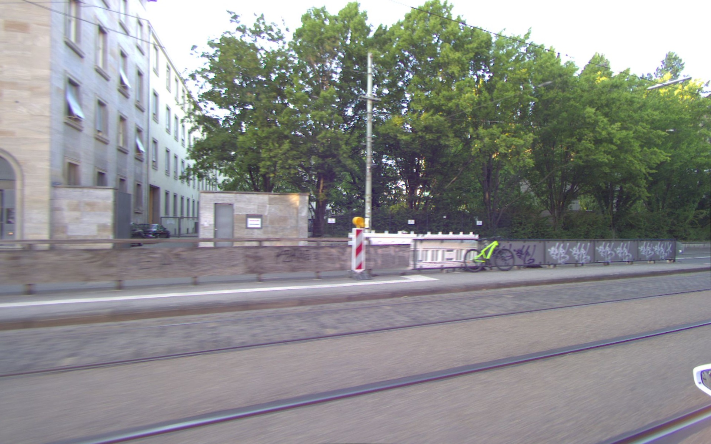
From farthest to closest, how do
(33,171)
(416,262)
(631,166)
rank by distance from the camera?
(631,166), (33,171), (416,262)

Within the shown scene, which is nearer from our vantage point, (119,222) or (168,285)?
(168,285)

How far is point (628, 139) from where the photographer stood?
23257mm

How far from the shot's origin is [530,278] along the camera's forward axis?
950 centimetres

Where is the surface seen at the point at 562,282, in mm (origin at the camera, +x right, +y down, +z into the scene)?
(5118, 1385, 9120)

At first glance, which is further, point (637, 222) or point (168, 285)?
point (637, 222)

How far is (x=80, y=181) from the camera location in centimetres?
2048

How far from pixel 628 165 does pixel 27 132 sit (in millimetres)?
32811

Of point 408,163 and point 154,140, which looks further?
point 154,140

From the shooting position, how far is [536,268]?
10974mm

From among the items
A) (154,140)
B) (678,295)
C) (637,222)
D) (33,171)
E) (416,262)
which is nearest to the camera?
(678,295)

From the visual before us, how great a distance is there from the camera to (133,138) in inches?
1111

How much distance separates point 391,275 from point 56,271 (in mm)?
7009

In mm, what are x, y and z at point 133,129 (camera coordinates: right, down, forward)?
(-17443, -7089, 28304)

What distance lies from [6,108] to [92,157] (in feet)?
16.5

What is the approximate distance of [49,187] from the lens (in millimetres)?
17565

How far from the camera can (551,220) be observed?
27141 mm

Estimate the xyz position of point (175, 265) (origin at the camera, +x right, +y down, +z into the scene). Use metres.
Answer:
(-3.95, 0.85, 7.87)

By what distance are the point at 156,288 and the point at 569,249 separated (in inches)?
510

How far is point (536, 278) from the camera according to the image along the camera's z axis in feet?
31.6

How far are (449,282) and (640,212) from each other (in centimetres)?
3195

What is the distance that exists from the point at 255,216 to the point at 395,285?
13.9m

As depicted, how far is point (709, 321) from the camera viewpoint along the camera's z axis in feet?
18.4
